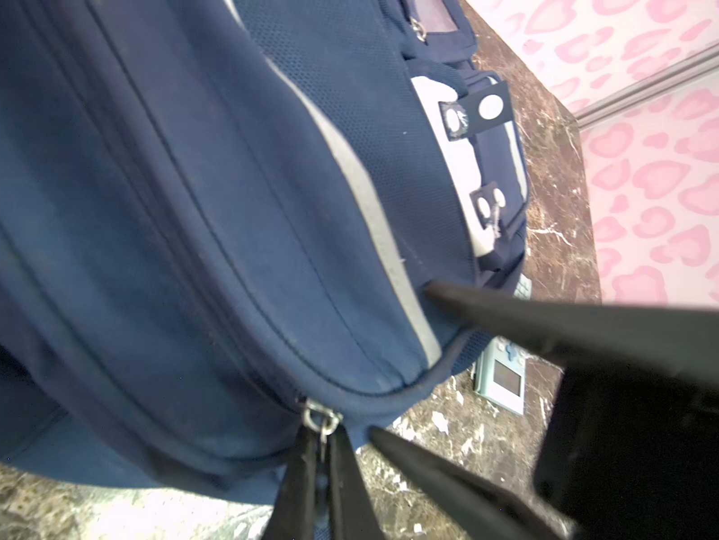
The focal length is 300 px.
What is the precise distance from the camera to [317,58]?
0.120 m

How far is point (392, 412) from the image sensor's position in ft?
0.311

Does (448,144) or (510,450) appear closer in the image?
(448,144)

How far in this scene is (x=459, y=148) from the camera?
209 millimetres

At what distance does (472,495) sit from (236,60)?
0.422 ft

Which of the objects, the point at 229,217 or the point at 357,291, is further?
the point at 357,291

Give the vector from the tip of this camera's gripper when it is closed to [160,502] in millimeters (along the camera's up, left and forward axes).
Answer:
(-67, 95, 57)

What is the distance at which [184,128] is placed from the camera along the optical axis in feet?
0.206

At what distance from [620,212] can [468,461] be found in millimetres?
664

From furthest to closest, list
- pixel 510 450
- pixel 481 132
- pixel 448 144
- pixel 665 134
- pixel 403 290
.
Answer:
pixel 665 134, pixel 510 450, pixel 481 132, pixel 448 144, pixel 403 290

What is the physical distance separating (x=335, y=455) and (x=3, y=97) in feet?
0.350

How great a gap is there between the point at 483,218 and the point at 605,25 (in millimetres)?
633

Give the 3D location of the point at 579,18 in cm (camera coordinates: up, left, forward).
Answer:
(39.9, -36.9, 56.7)

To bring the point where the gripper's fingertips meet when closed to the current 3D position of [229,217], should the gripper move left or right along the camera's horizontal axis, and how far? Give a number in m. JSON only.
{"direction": "left", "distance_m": 0.017}

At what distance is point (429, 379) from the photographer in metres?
0.104

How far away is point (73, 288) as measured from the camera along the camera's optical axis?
61 mm

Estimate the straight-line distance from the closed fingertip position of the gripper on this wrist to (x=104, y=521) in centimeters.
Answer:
13.8

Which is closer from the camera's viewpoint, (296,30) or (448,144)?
(296,30)

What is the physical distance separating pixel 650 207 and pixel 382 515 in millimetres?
779

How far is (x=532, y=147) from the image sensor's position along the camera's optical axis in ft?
1.841

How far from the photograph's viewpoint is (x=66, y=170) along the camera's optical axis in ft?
0.192

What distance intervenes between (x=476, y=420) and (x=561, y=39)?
2.117 ft

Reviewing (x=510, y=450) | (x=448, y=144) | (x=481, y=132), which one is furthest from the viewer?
(x=510, y=450)

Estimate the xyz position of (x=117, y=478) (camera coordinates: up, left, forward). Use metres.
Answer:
(-0.095, 0.118, 0.132)

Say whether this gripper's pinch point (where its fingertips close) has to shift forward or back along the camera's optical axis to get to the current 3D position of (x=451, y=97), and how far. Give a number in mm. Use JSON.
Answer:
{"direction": "forward", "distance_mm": 120}

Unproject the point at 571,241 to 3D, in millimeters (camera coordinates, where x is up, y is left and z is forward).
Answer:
(48, -383, 609)

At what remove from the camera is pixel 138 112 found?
0.186 feet
